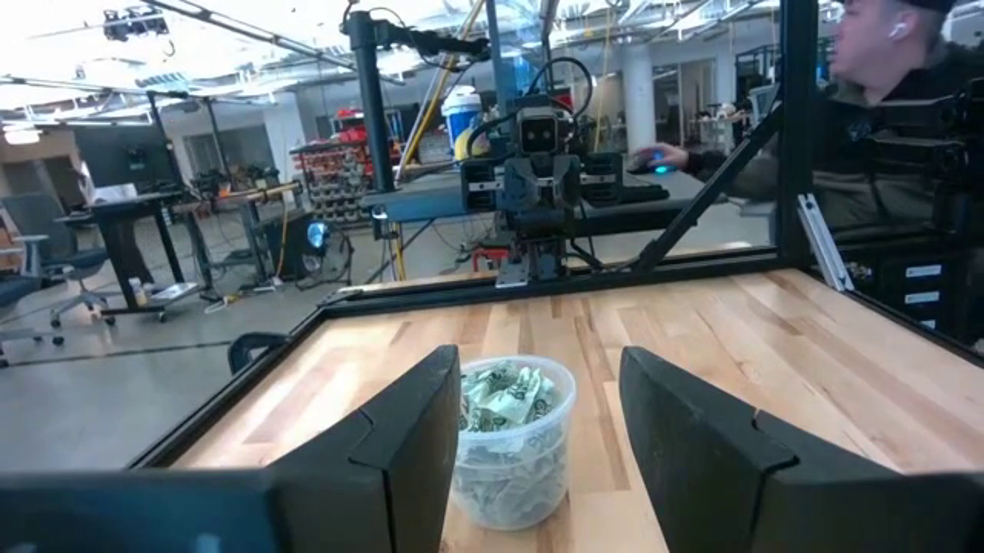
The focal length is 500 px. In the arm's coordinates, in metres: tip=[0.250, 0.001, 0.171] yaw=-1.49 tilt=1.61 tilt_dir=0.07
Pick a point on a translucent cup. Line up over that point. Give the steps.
Translucent cup: pixel (511, 463)
Going straight down, the gripper lands: below the image
Offset right in the image ≈ -0.018 m
Offset up in the image ≈ 0.128 m
Image right, in the arm's axes = (cos(yaw), sin(yaw)) = (cos(-1.49), sin(-1.49)) = (0.081, -0.997)
Image up, in the arm's axes = (-sin(yaw), cos(yaw)) = (0.997, 0.081)
Move = offset right × image right + offset up × image up = -0.018 × (0.081, -0.997) + 0.128 × (0.997, 0.081) = (0.126, 0.028) m
Target = tip + move = (0.250, 0.001) + (0.126, 0.028) = (0.376, 0.029) m
Distance to move = √(0.126² + 0.028²) = 0.129 m
Lined up before the move (within 0.02 m)? 0.129 ≥ 0.02, so no
